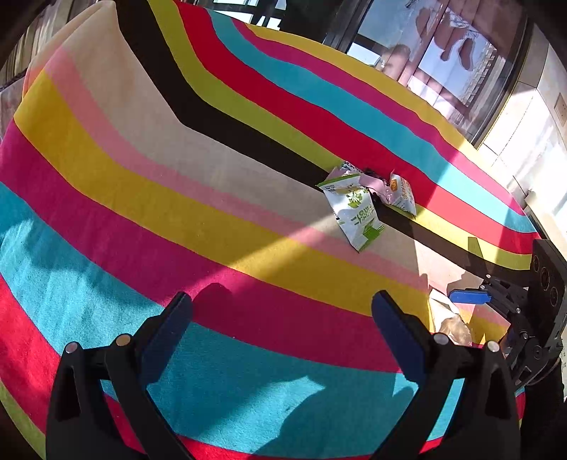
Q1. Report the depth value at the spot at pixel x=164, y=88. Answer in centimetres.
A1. ~16.9 cm.

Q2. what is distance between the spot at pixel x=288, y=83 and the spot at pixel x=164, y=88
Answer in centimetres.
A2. ~19.1 cm.

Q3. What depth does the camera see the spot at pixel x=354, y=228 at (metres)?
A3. ~0.192 m.

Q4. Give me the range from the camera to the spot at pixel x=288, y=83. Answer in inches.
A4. ~11.0 in.

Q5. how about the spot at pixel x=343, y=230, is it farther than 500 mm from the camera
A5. Nope.

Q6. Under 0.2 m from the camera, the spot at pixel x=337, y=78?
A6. Nope.

